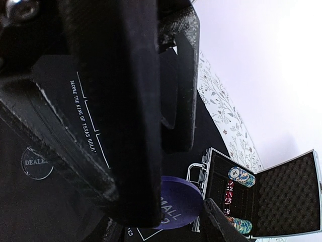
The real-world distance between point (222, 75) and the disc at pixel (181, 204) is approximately 629 millimeters.
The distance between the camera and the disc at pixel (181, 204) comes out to 86 millimeters.
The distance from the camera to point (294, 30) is 373 millimeters.
